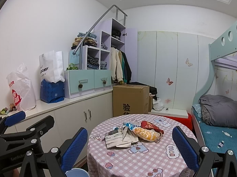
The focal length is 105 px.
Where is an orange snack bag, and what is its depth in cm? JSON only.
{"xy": [147, 134], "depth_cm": 45.7}
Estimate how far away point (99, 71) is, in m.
1.323
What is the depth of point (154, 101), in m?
1.761
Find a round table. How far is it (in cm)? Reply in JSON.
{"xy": [146, 165], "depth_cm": 31.9}
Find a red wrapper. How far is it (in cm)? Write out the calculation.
Location: (149, 125)
Edge pixels: (140, 123), (163, 131)
Apparent size = √((163 - 140)² + (131 - 123)²) = 24 px
Actual size ≈ 12.2 cm
Distance from the camera = focal length × actual size / apparent size = 105 × 12.2 / 24 = 53.4 cm
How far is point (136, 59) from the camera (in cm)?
188.8
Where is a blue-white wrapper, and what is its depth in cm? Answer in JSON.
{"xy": [131, 125], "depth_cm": 51.1}
